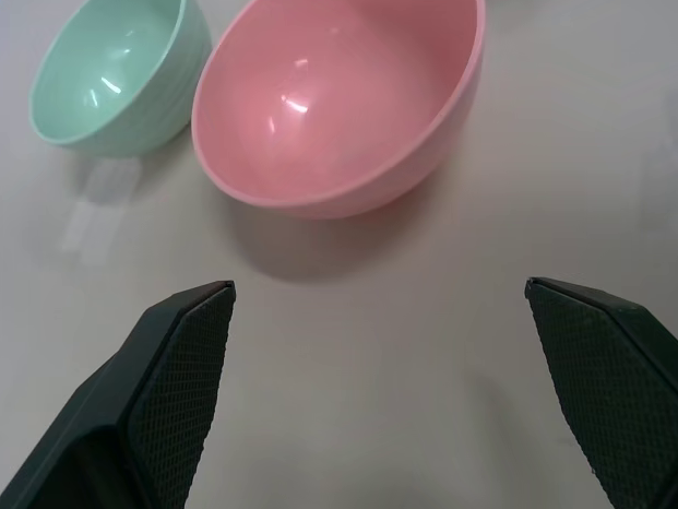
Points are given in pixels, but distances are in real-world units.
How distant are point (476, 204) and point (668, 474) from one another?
137mm

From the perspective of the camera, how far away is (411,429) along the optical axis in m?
0.163

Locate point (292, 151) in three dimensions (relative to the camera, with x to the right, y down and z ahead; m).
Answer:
(-0.025, -0.055, 0.229)

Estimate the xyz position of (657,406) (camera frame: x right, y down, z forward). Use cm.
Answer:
(4.6, 2.2, 6.1)

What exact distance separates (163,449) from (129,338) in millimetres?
19

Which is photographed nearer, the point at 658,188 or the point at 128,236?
the point at 658,188

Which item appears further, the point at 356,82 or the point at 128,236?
the point at 128,236

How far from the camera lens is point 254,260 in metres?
0.232

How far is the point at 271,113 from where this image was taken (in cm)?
23.1

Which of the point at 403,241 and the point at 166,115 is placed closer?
the point at 403,241

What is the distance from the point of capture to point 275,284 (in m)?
0.218

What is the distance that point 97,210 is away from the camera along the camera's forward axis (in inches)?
12.46

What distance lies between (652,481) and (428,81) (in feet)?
0.605

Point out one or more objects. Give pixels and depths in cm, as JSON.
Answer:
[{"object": "green bowl", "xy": [107, 68], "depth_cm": 31.8}, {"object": "pink bowl", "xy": [336, 101], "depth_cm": 23.1}]

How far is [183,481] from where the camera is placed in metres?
0.071

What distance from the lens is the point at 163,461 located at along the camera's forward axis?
0.209 ft

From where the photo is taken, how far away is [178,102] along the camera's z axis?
0.852 feet

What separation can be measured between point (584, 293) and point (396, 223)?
4.76 inches
